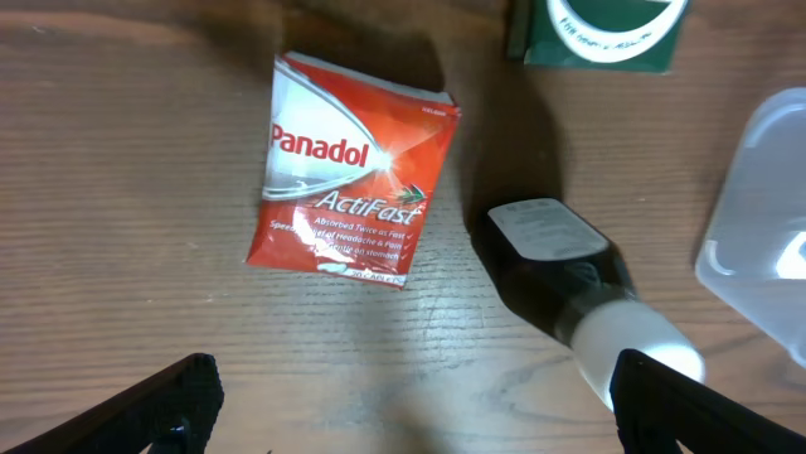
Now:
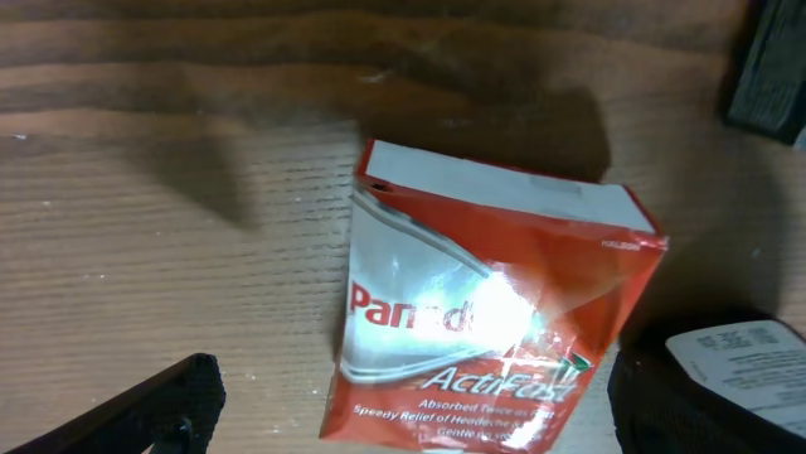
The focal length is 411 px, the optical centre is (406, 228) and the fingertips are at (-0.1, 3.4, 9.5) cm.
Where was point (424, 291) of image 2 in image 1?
[316, 129]
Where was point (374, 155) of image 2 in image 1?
[290, 50]
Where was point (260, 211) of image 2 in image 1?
[212, 101]
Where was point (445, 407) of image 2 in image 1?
[332, 225]
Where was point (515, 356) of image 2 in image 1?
[375, 184]
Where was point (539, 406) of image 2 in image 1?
[394, 228]
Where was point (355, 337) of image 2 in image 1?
[273, 164]
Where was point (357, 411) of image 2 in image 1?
[272, 226]
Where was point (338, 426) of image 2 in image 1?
[259, 244]
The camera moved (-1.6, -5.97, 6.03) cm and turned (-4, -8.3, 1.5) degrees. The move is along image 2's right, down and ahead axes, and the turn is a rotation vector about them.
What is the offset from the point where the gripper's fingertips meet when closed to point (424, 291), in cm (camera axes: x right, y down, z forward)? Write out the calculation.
In image 1: (316, 129)
Lens distortion: small
With the camera's turn undone = (316, 129) rotated by (4, 8.3, -1.5) degrees = (373, 102)
Shift in y = 102 − 291 = -189 px
Pixels from centre = 102 − 228 = -126 px
Depth = (focal length × move down − pixels from centre × move ahead) ÷ shift = (411 × (-5.97) − (-126) × 6.03) ÷ (-189) = (-2453.67 − (-759.78)) ÷ (-189) = -1693.89 ÷ (-189) = 9.0 cm
Right of the camera = (x − centre x) × depth ÷ focal length = (424 − 406) × 9.0 ÷ 411 = 0.4 cm
Down from the camera = (y − centre y) × depth ÷ focal length = (291 − 228) × 9.0 ÷ 411 = 1.4 cm
Offset = (right, down, depth) − fingertips = (0.4, 1.4, 9.0) − (-0.1, 3.4, 9.5) = (0.5, -2.0, -0.5) cm
Between the fingers? no
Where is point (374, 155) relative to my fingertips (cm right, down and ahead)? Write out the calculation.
In image 1: (290, 50)
Lens distortion: small
With the camera's turn undone = (290, 50) rotated by (4, 8.3, -1.5) degrees = (345, 23)
Shift in y = 23 − 155 = -132 px
Pixels from centre = 23 − 228 = -205 px
Depth = (focal length × move down − pixels from centre × move ahead) ÷ shift = (411 × (-5.97) − (-205) × 6.03) ÷ (-132) = (-2453.67 − (-1236.15)) ÷ (-132) = -1217.52 ÷ (-132) = 9.2 cm
Right of the camera = (x − centre x) × depth ÷ focal length = (374 − 406) × 9.2 ÷ 411 = -0.7 cm
Down from the camera = (y − centre y) × depth ÷ focal length = (155 − 228) × 9.2 ÷ 411 = -1.6 cm
Offset = (right, down, depth) − fingertips = (-0.7, -1.6, 9.2) − (-0.1, 3.4, 9.5) = (-0.6, -5.0, -0.3) cm
Between the fingers? no
